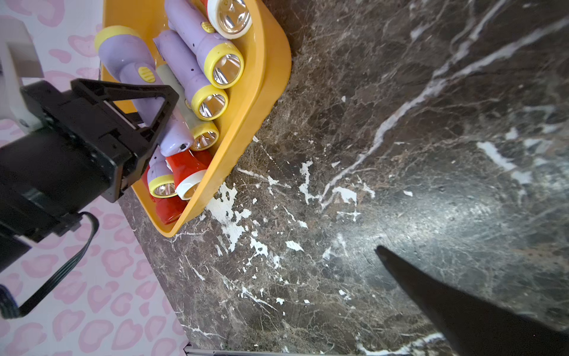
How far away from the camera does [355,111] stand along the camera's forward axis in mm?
192

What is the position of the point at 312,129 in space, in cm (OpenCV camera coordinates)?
(3.3, -4.9, 21.8)

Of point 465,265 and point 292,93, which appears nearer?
point 465,265

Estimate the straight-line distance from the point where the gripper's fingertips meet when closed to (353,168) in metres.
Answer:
0.138

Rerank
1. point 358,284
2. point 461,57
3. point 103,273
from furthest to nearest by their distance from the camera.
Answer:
point 103,273 > point 358,284 > point 461,57

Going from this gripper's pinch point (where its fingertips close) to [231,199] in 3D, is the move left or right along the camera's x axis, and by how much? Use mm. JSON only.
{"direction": "left", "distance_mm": 77}

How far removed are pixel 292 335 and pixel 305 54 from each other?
311mm

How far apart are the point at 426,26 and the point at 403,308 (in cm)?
22.0

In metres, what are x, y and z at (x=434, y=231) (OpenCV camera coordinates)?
(0.128, 0.042, 0.167)

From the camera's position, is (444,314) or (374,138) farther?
(374,138)

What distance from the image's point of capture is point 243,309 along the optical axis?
0.075 m

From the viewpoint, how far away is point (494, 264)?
149 mm

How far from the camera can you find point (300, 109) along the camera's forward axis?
0.223m

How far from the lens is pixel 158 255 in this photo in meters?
0.498

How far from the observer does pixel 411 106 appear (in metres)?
0.167

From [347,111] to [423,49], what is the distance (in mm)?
70

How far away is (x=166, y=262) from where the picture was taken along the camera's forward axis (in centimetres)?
48.4

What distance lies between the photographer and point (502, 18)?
0.131m

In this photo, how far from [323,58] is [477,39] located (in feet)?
0.378

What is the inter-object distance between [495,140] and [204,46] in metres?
0.265

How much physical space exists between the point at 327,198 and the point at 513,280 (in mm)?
146

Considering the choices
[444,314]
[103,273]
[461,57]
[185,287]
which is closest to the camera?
[444,314]

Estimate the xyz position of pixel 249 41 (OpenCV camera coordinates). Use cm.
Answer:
(-3.5, -13.5, 21.2)

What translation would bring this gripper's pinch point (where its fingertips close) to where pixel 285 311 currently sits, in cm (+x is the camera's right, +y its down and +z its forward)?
(0.3, 11.0, 16.2)

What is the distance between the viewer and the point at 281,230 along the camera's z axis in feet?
0.820

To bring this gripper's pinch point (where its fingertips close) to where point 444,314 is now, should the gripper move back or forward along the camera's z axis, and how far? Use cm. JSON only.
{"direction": "back", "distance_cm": 3.5}

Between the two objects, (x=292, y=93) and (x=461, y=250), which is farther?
(x=292, y=93)
